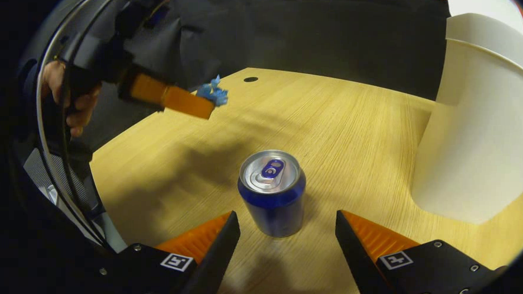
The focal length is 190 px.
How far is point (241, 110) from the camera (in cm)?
44.1
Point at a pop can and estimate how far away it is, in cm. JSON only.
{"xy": [272, 192], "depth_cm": 14.1}
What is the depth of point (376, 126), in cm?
35.6
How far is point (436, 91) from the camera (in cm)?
39.8
